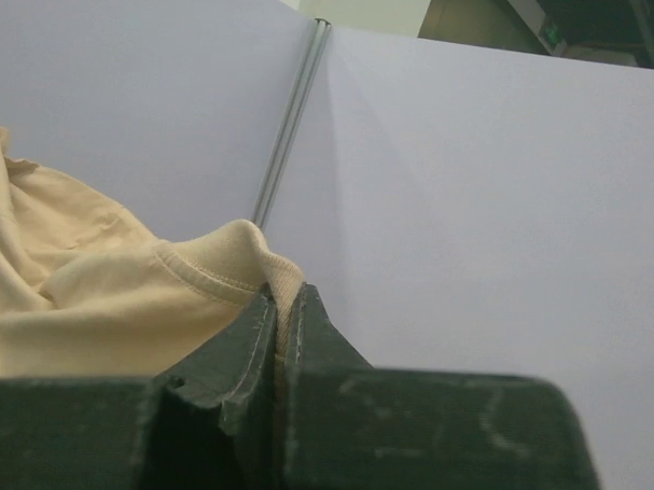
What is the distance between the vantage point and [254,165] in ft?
3.707

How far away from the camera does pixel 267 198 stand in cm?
116.6

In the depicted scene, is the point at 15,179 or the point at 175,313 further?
the point at 15,179

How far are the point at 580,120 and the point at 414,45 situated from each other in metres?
0.379

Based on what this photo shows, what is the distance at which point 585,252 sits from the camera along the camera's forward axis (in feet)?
2.357

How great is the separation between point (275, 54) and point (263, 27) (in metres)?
0.066

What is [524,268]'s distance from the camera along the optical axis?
77.5cm

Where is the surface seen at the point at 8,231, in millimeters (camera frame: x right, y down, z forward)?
(-225, -10, 311)

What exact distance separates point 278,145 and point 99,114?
44.4 cm

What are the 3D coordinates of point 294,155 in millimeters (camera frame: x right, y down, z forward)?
(-82, -224, 1149)

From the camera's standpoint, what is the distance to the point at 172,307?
0.173 m

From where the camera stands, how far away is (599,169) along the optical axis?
0.719 m

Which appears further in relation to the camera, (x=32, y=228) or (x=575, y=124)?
(x=575, y=124)

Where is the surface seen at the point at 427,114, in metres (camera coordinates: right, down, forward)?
(0.198, -0.260, 0.928)

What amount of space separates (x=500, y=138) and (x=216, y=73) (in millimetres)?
586

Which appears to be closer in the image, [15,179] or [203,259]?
[203,259]

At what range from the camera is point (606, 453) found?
0.674 metres

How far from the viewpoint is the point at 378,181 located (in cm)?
98.0

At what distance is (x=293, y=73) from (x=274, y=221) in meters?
0.364

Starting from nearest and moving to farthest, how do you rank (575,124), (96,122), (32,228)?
1. (32,228)
2. (575,124)
3. (96,122)

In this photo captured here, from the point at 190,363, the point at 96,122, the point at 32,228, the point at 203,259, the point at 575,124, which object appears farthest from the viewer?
the point at 96,122

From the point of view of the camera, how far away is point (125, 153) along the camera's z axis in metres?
0.885

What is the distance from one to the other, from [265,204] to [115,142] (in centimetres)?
40.6
